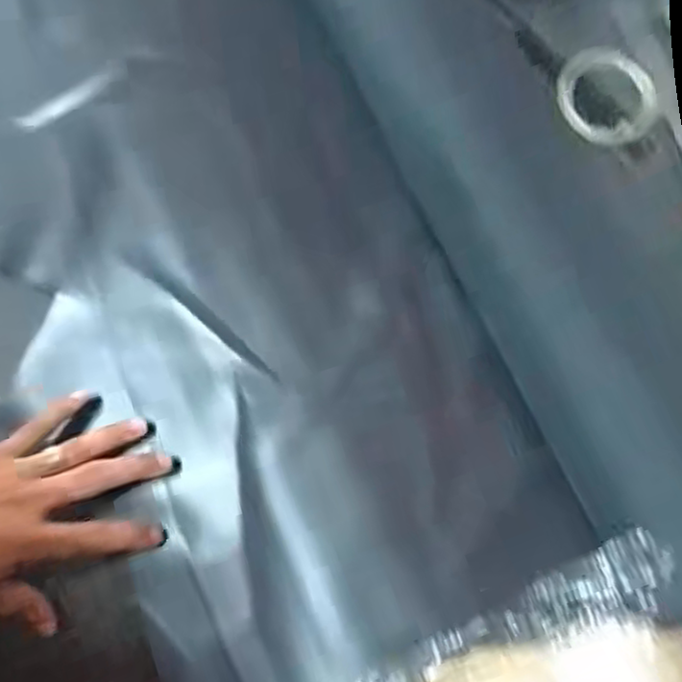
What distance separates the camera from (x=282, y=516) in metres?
0.565

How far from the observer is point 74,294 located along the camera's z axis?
0.567 meters

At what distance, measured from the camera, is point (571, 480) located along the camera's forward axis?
641mm

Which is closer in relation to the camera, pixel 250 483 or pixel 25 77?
pixel 250 483

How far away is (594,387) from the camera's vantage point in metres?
0.641

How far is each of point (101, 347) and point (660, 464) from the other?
0.480 meters

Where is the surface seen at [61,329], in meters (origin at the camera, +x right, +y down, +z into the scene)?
(-0.218, -0.009, 0.556)

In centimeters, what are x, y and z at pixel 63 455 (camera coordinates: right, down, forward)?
(-19.3, 8.0, 49.6)

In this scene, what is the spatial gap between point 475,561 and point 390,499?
0.284 ft

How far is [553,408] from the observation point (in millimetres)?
651

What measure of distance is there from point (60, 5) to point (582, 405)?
0.611 m

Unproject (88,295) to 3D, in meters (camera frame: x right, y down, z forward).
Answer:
(-0.202, -0.036, 0.569)

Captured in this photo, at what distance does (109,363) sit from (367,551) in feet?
0.837

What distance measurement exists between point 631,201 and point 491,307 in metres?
0.152

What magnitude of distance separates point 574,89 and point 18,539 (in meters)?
0.592

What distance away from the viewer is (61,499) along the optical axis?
0.477 metres

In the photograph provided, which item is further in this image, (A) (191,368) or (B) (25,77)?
(B) (25,77)

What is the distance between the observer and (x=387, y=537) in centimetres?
58.8

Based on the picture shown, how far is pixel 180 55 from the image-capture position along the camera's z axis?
2.052 feet

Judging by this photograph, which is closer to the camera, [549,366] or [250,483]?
[250,483]

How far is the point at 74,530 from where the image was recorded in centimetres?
47.0
